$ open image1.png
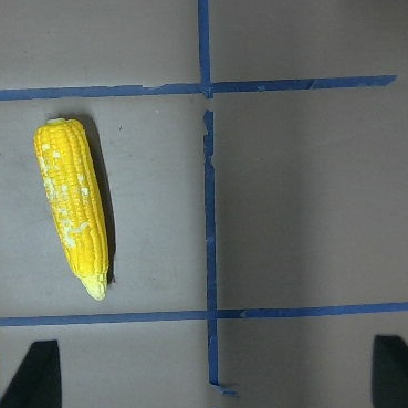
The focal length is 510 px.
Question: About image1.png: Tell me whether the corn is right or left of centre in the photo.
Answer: left

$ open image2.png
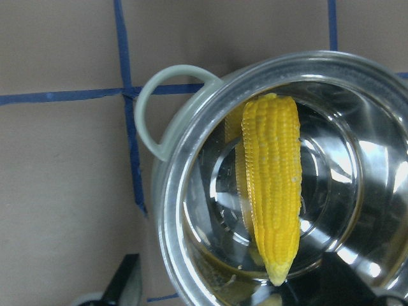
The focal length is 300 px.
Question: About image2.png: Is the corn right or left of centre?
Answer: right

